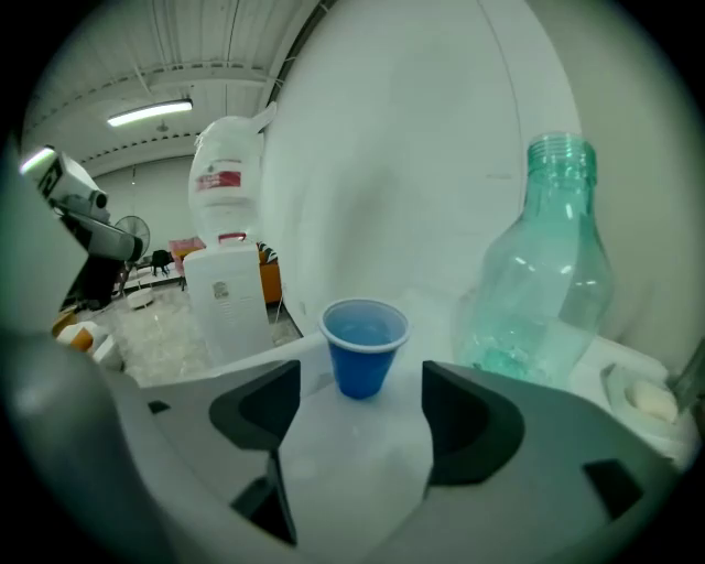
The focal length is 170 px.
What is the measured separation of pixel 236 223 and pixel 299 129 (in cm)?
78.2

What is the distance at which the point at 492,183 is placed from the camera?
0.193 metres

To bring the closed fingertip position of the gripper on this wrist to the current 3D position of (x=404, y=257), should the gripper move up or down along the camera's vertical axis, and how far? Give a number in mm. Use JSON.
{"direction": "up", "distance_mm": 103}

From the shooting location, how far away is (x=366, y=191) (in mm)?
432

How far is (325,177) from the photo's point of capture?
61.2 cm

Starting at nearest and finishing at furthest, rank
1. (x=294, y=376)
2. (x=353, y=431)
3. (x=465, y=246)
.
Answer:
(x=294, y=376)
(x=353, y=431)
(x=465, y=246)

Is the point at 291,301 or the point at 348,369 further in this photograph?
the point at 291,301

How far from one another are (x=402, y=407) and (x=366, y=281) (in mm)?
385

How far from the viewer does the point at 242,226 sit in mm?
561

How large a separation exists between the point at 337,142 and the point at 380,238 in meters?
0.423

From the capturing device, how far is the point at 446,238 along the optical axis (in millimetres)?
279

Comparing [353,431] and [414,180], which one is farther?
[414,180]

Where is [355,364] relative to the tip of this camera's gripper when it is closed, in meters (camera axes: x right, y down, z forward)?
(0.007, 0.009, 0.007)

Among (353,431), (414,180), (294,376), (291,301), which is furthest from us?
(291,301)

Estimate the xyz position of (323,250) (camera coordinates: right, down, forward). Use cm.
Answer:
(-14.1, -12.4, 71.3)

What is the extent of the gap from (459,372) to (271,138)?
8.550ft

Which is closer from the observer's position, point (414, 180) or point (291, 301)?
point (414, 180)

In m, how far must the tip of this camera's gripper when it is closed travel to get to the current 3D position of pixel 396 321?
0.058

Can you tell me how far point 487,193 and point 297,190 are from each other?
976mm

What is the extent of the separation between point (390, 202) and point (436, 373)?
1.257ft

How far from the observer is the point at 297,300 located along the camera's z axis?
47.66 inches

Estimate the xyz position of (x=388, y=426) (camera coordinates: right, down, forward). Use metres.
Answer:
(0.028, 0.125, 0.111)

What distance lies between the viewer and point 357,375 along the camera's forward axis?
12.1 centimetres

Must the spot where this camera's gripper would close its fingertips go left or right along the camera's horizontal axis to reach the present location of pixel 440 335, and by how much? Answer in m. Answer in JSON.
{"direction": "right", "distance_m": 0.130}

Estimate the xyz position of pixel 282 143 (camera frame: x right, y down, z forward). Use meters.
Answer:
(-0.636, -1.179, 1.142)

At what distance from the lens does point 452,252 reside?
27.6 cm

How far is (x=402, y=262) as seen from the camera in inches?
14.73
